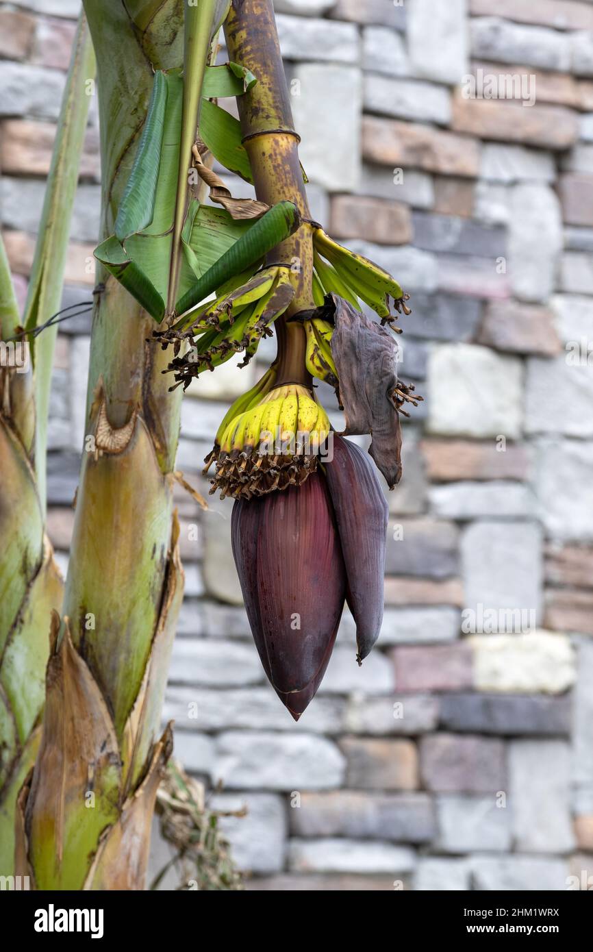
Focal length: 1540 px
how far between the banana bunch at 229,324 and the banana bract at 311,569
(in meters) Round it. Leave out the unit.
0.2
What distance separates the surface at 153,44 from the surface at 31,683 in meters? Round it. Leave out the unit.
0.7
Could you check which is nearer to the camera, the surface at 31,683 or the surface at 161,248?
surface at 161,248
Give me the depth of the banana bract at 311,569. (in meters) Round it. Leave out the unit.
1.2
